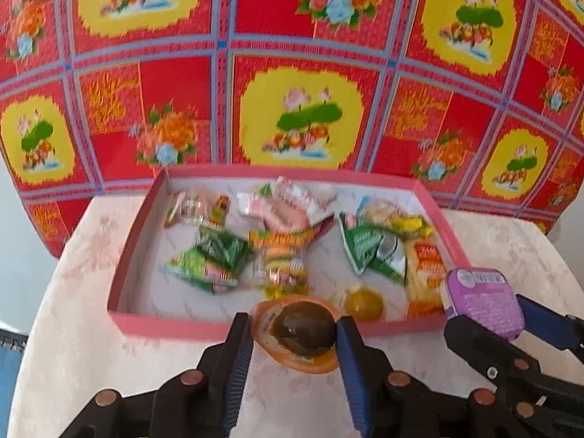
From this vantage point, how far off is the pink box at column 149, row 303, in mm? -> It's about 196 mm away.
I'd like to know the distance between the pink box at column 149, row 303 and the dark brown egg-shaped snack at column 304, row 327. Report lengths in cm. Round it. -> It comes to 14 cm.
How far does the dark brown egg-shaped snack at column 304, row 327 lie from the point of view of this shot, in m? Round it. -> I'd estimate 0.11 m.
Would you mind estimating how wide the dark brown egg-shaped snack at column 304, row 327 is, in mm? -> Roughly 25 mm.
